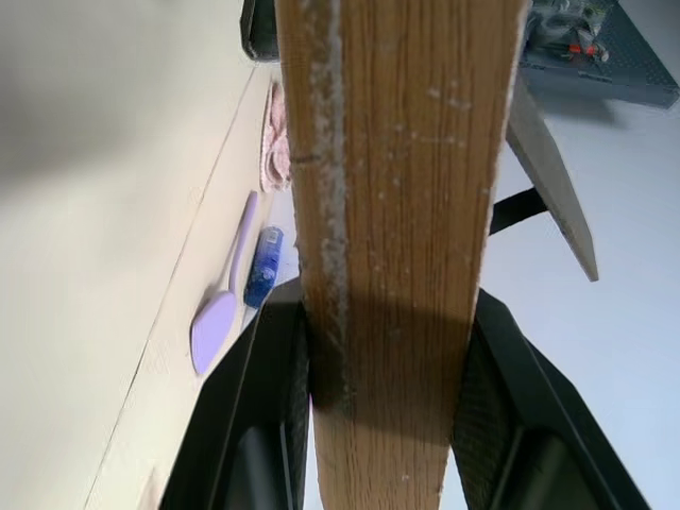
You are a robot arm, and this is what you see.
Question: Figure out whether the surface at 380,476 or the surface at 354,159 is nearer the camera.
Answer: The surface at 354,159.

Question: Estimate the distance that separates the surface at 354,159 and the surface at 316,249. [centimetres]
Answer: 1.5 cm.

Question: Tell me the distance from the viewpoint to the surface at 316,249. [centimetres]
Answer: 6.6 cm.

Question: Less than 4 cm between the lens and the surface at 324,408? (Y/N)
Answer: N.

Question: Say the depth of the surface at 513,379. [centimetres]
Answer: 6.1 cm.

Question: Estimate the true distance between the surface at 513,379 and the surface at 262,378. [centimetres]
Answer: 3.6 cm.

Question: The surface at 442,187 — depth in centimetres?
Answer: 6.1 cm.

